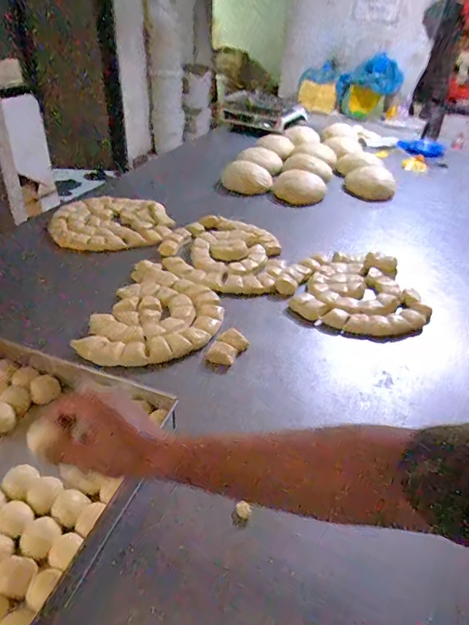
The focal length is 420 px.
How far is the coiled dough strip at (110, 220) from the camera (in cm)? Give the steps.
Endpoints: (48, 223), (175, 223)
Physical size ≈ 33.0 cm
Apparent size = 175 - 48 = 127 px
Depth = focal length · physical size / apparent size = 420 · 33.0 / 127 = 109.1 cm
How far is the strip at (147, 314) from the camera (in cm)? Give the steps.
Endpoints: (70, 344), (224, 311)
Physical size ≈ 30.3 cm
Apparent size = √((224 - 70)² + (344 - 311)²) = 157 px
Depth = focal length · physical size / apparent size = 420 · 30.3 / 157 = 81.1 cm
